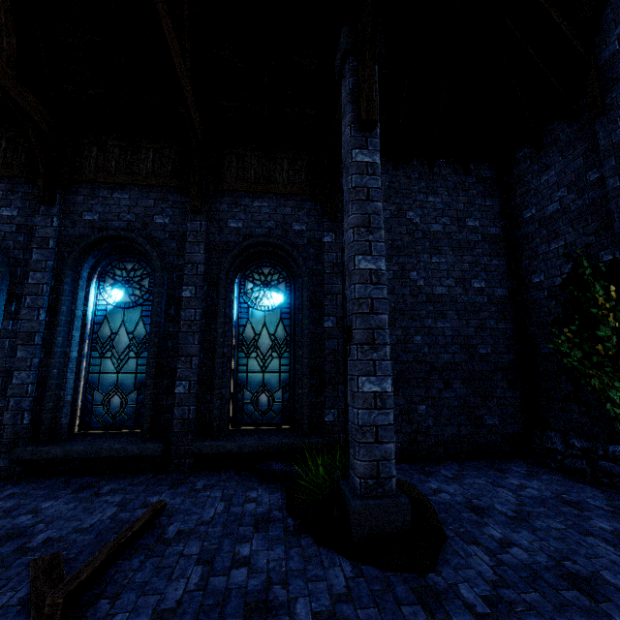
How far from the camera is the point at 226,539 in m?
3.67

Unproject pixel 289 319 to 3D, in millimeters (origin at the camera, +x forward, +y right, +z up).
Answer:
(7102, -477, -211)

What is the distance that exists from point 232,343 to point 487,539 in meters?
5.29

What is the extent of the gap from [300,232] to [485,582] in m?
6.30

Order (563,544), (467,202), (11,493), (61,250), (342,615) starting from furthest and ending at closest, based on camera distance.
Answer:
(467,202) > (61,250) > (11,493) > (563,544) > (342,615)

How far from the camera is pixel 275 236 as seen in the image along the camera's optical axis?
6988 millimetres

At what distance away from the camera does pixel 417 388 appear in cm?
678

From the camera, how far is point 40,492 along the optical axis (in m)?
5.00

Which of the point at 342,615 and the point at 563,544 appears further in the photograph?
the point at 563,544

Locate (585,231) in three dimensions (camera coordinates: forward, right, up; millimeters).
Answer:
(5840, 5192, 1487)

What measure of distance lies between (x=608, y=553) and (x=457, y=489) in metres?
1.93

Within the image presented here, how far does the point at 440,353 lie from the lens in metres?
6.98

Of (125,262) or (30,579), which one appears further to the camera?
(125,262)

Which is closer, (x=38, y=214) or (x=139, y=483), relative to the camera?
(x=139, y=483)

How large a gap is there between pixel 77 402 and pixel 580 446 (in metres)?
9.73

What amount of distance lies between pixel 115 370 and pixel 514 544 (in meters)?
7.19

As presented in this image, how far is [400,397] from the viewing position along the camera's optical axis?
22.0 ft

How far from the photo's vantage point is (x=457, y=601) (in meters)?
2.71

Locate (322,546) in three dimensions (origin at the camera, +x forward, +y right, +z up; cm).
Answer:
(351, 14, -268)

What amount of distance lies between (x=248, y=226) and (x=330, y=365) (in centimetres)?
358

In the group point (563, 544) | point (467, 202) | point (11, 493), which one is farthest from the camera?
point (467, 202)

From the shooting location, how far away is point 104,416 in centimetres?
632

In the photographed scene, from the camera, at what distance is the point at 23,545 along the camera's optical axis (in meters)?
3.54
